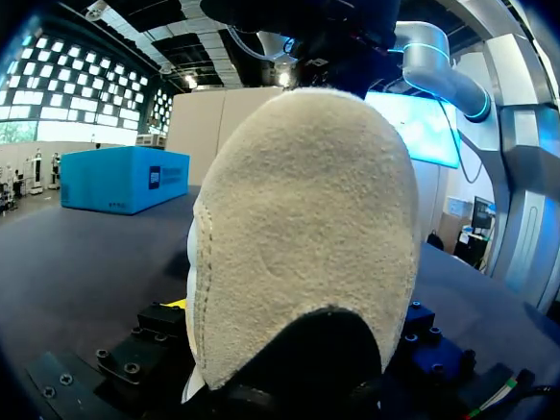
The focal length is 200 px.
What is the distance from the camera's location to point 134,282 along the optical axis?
0.473ft

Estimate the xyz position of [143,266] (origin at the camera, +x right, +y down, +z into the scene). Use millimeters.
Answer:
(-146, 58, 174)

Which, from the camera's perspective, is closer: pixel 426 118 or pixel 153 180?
pixel 153 180

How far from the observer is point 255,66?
14.341 feet

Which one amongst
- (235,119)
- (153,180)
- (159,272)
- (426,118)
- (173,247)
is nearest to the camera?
(159,272)

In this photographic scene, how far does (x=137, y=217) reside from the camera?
33.1cm

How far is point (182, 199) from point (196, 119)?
7.232 feet

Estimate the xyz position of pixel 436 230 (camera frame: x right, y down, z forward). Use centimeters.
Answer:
(212.1, 25.5, 215.2)

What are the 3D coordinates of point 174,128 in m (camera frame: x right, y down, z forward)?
(-1.426, -1.105, 2.316)

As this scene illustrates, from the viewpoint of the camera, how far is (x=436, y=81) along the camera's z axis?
279 millimetres

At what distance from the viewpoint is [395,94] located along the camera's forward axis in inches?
59.98

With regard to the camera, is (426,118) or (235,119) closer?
(426,118)

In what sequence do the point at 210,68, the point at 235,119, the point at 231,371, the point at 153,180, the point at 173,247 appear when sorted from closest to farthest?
the point at 231,371 < the point at 173,247 < the point at 153,180 < the point at 235,119 < the point at 210,68

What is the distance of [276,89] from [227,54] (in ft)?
9.268

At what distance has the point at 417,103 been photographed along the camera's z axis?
4.596ft

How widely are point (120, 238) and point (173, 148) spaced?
2619 millimetres

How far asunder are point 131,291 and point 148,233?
0.159 metres

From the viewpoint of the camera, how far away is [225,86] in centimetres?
497.2

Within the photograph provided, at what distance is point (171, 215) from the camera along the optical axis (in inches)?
14.82

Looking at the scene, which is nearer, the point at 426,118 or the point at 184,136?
the point at 426,118

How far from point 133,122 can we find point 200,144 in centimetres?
427.8

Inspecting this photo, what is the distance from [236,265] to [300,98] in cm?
4.9

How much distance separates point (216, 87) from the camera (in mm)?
4968
